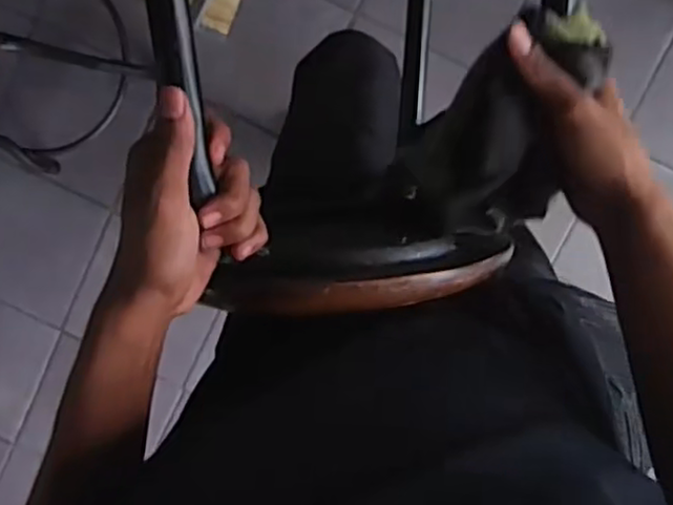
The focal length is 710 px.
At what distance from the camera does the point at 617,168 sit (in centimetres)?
40.7

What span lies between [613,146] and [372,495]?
0.796ft

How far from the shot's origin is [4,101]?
1.51 metres

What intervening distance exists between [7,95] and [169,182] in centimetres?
130.6

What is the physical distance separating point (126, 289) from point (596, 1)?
124.1 cm

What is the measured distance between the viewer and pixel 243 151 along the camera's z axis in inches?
49.79

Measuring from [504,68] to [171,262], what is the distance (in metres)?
0.22

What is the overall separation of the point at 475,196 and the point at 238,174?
0.507ft

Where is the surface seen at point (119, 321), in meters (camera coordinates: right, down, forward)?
(-0.117, 0.037, 0.389)

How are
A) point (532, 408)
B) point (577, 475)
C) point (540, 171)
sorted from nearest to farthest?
point (577, 475), point (532, 408), point (540, 171)

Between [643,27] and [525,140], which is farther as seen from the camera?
[643,27]

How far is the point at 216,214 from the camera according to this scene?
40.0 centimetres

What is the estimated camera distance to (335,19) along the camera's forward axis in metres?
1.37

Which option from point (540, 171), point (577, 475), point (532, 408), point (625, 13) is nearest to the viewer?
point (577, 475)

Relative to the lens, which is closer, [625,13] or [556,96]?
[556,96]

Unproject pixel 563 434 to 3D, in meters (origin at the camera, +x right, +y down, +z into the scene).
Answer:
(0.122, 0.097, 0.375)

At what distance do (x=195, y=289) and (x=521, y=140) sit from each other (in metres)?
0.22

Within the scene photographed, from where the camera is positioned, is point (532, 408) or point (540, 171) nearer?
point (532, 408)

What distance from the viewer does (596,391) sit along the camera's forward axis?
0.47 meters

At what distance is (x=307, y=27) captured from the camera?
136.1 cm

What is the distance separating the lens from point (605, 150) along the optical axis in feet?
1.34

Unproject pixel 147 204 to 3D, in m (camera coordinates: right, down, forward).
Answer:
(-0.099, -0.025, 0.377)

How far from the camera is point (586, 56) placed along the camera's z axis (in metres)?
0.41
